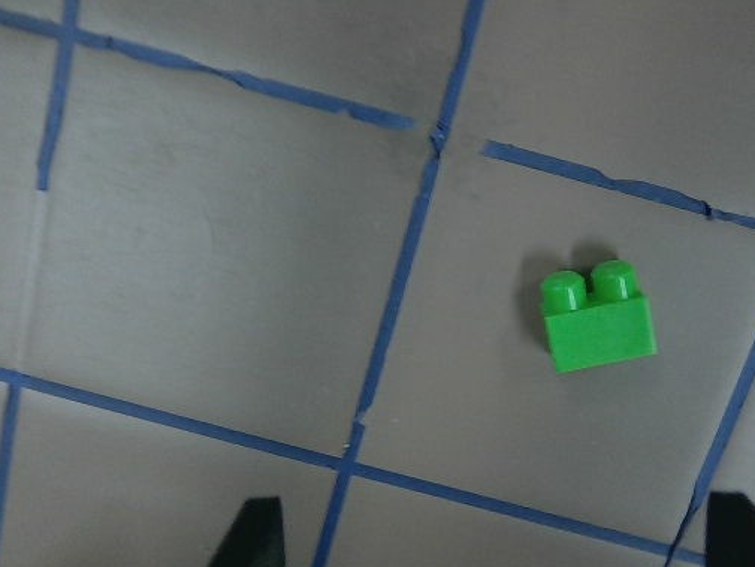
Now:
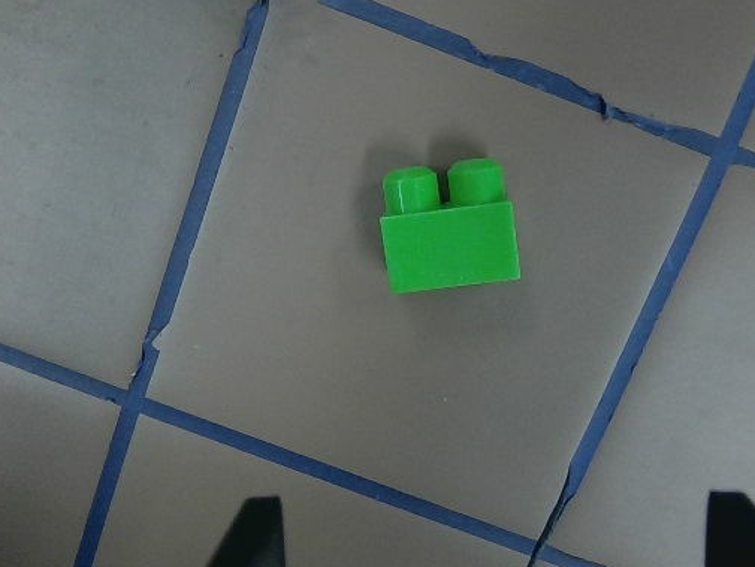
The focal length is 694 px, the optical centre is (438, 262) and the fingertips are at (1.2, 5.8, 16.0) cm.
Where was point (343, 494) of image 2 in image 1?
[514, 522]
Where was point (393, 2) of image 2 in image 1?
[538, 148]
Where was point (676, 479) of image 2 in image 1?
out of view
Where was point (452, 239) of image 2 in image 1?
[602, 329]
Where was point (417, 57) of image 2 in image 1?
[559, 187]
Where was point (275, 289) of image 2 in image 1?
[455, 372]
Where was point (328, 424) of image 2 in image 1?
[501, 471]
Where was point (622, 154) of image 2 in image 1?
[725, 245]
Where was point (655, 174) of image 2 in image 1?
[752, 258]
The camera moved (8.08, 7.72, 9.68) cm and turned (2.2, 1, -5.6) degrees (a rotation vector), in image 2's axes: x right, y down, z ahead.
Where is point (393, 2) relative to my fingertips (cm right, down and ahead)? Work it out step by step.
Match in image 1: (538, 148)
Lens distortion: small
With the camera's turn undone = (538, 148) rotated by (-2.2, -1, 5.6) degrees = (534, 185)
Disparity in y = 185 - 2 = 183 px
Pixels from centre = 185 - 262 = -77 px
Depth = (focal length · move down - pixels from centre · move ahead) / disparity = (694 · 7.72 - (-77) · 9.68) / 183 = (5357.68 - (-745.36)) / 183 = 6103.04 / 183 = 33.3 cm
Right of the camera = (x - centre x) · depth / focal length = (393 - 438) · 33.3 / 694 = -2.2 cm
Down from the camera = (y - centre y) · depth / focal length = (2 - 262) · 33.3 / 694 = -12.5 cm
Offset = (right, down, depth) - fingertips = (-2.2, -12.5, 33.3) - (1.2, 5.8, 16.0) = (-3.4, -18.3, 17.3) cm
Between the fingers? no
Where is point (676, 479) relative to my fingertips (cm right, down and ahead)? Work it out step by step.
Match in image 1: out of view, so can't triangulate
Depth by eye ≈ 37.8 cm
Right of the camera = (x - centre x) · depth / focal length = (676 - 438) · 37.8 / 694 = 13.0 cm
Down from the camera = (y - centre y) · depth / focal length = (479 - 262) · 37.8 / 694 = 11.8 cm
Offset = (right, down, depth) - fingertips = (13.0, 11.8, 37.8) - (1.2, 5.8, 16.0) = (11.8, 6.0, 21.8) cm
Between the fingers? no
